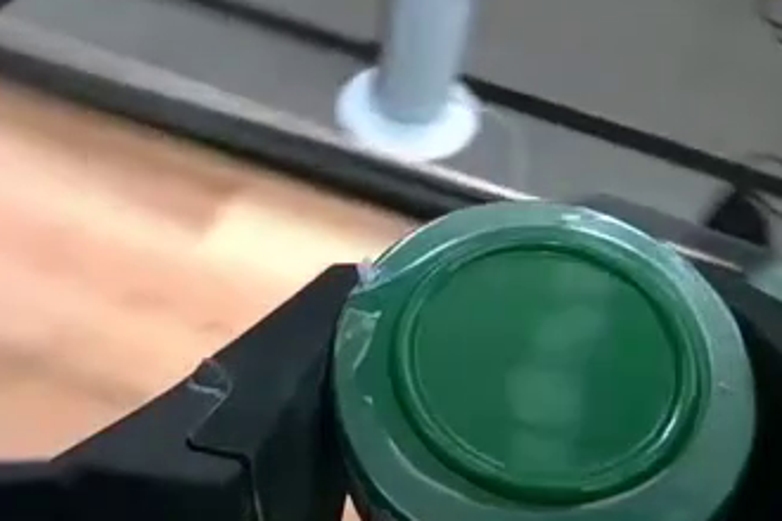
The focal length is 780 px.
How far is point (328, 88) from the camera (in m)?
1.708
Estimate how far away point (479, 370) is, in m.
0.080
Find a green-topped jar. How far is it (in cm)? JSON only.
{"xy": [548, 406], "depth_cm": 7.8}
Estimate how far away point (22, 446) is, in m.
0.290
